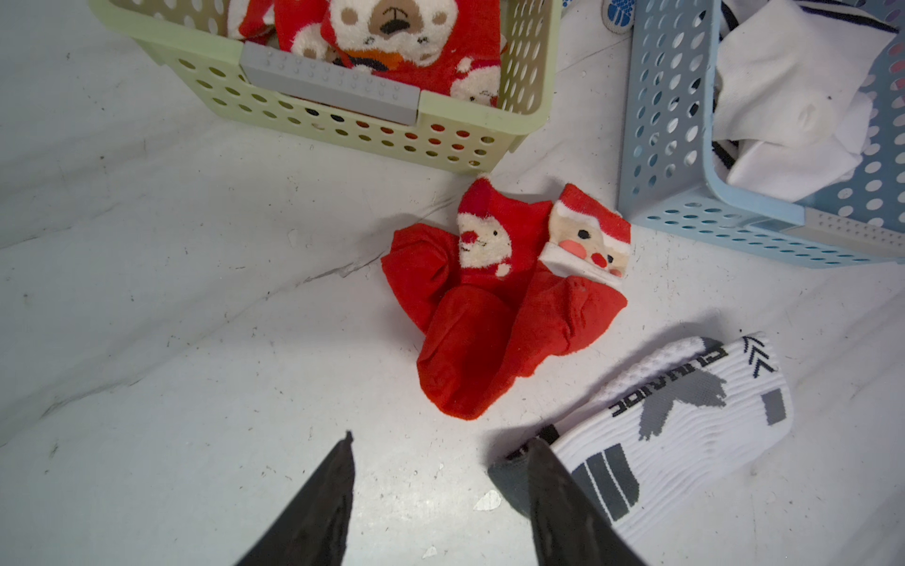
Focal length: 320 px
finger-to-small red Santa sock near 573,301 gap: 4.7 inches
finger-to-blue basket near 677,199 gap: 8.0 inches
finger-to-green basket near 460,138 gap: 6.2 inches
